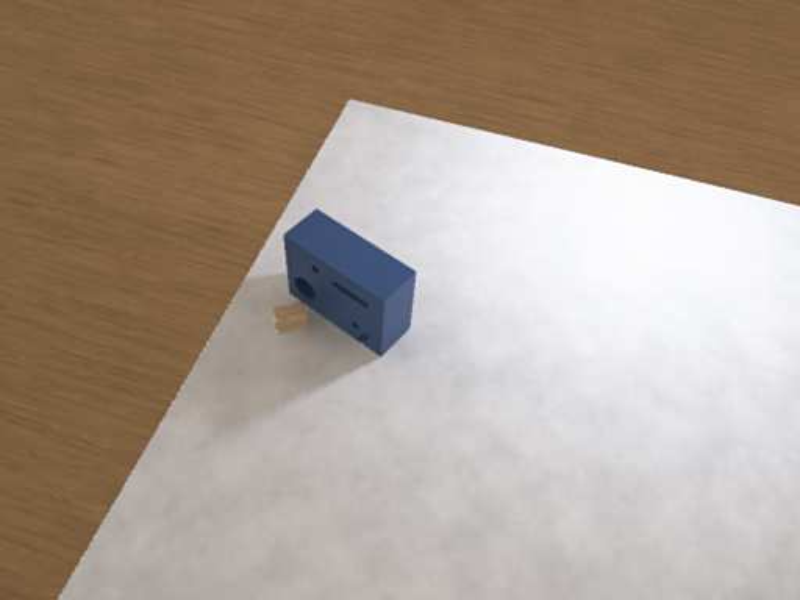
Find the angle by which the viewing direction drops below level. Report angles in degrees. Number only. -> 52
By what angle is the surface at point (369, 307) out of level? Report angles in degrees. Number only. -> 89
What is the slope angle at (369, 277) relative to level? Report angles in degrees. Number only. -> 0
